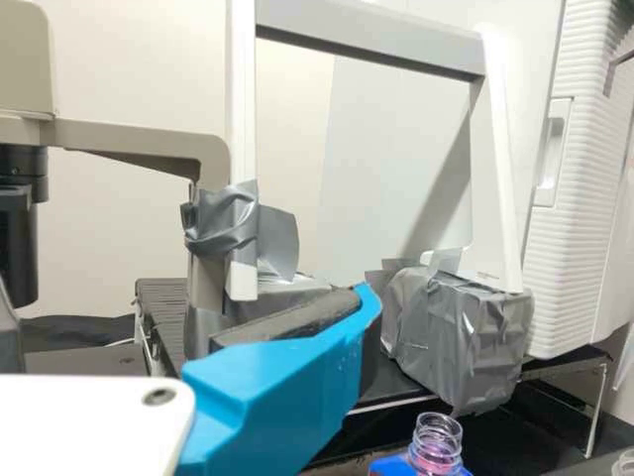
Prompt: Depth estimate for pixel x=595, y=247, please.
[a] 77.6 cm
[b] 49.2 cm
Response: b

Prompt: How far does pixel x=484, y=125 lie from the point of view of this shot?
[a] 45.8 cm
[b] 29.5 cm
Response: a

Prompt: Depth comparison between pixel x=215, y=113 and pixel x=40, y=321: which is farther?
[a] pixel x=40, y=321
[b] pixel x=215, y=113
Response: b

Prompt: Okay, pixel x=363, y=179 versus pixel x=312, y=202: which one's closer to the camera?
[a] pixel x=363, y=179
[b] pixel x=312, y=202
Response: a

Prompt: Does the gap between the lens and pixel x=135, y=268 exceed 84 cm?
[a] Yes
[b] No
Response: a

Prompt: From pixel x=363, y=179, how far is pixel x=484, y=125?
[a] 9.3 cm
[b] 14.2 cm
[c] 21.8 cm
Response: c

